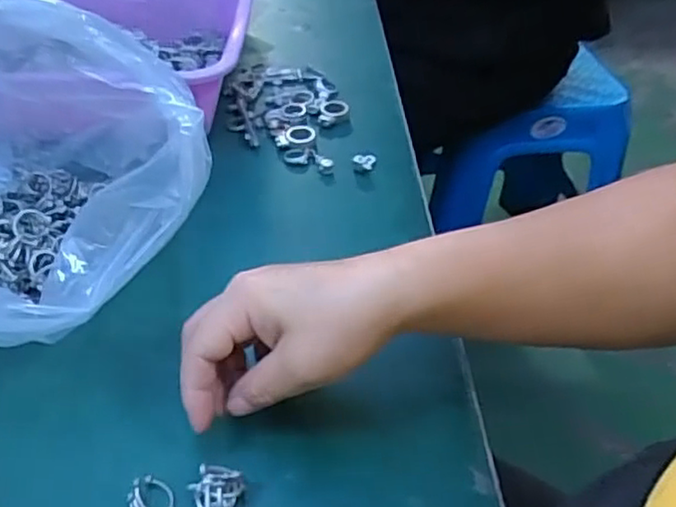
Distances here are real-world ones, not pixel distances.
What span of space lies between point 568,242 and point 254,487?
198 mm

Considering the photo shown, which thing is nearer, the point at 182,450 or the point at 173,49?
the point at 182,450

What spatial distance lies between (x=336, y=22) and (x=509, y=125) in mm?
449

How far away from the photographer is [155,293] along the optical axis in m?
0.42

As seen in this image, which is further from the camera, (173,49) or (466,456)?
(173,49)

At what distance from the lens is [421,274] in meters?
0.32

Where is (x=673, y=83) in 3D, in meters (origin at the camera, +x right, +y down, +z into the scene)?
(0.963, -0.494, 2.026)

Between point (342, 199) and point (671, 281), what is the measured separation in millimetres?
250

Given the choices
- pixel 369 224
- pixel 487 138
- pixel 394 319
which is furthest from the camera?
pixel 487 138

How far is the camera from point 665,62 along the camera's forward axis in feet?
6.87

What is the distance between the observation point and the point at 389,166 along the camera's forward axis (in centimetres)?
54.9

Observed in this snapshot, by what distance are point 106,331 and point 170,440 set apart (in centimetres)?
9.1

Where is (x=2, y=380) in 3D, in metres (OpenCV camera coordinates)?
(-0.199, 0.075, 0.371)

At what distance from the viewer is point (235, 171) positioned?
530mm

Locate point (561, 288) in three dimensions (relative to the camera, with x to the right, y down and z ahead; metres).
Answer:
(0.106, 0.017, 0.331)

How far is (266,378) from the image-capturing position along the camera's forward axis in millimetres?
321

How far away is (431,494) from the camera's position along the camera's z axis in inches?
13.40

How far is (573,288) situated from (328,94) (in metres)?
0.36

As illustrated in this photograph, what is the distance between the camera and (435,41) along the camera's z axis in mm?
1002

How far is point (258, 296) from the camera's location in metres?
0.31

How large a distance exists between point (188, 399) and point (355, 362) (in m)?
0.09

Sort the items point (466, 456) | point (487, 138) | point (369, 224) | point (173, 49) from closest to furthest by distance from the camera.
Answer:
point (466, 456)
point (369, 224)
point (173, 49)
point (487, 138)

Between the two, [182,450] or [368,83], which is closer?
[182,450]
